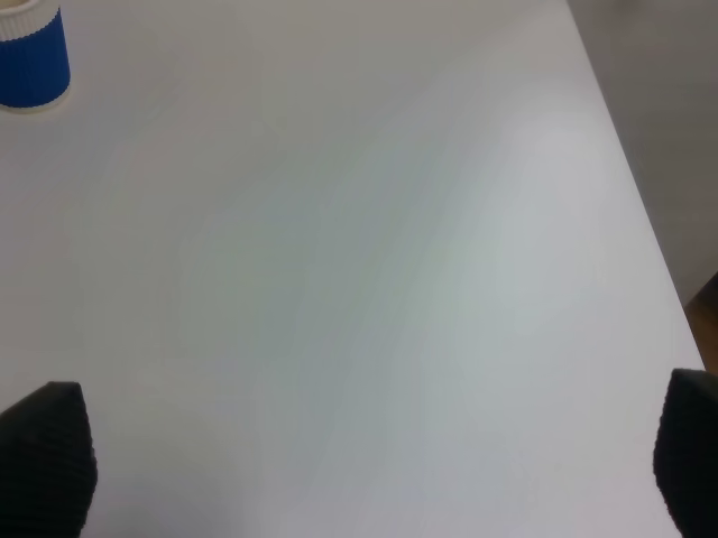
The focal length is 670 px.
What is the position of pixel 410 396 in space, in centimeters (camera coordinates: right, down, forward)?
(2.8, 6.4, 35.2)

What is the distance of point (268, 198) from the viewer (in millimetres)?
413

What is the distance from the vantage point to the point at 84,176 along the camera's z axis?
15.63 inches

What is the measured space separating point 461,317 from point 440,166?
0.122 metres

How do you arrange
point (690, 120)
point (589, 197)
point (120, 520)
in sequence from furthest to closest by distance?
point (690, 120) → point (589, 197) → point (120, 520)

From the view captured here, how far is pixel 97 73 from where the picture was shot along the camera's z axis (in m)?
0.452

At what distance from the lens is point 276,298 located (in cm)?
37.1

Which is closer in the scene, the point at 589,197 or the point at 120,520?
the point at 120,520

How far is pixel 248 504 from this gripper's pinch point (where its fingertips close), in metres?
0.205

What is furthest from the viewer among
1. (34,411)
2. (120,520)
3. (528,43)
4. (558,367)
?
(528,43)

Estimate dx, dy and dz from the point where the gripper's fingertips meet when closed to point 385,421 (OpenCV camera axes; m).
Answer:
(0.010, 0.044, 0.221)

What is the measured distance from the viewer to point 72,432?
111 mm

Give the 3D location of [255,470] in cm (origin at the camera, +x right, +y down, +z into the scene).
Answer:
(-4.7, 9.1, 31.4)

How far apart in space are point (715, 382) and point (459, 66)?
1.504 ft

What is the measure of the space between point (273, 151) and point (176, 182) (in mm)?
67

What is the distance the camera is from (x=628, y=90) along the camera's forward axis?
79.3cm

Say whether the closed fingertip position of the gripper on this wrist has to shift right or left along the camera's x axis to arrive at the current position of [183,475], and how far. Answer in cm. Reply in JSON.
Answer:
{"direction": "left", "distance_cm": 8.3}

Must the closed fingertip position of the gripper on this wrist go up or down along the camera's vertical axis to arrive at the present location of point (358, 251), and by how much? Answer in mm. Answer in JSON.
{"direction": "up", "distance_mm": 44}

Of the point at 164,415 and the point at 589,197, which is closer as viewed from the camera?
the point at 164,415

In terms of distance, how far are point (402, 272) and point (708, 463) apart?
0.968 feet

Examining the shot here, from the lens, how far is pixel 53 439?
0.104 metres

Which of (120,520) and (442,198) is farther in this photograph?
(442,198)

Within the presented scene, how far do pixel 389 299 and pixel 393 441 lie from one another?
0.279 feet

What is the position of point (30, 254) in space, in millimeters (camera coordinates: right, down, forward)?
(-171, -10, 358)

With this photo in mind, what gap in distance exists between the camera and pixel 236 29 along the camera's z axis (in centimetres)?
50.9

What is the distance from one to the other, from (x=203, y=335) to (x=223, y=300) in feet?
0.078

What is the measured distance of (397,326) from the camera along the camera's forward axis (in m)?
0.376
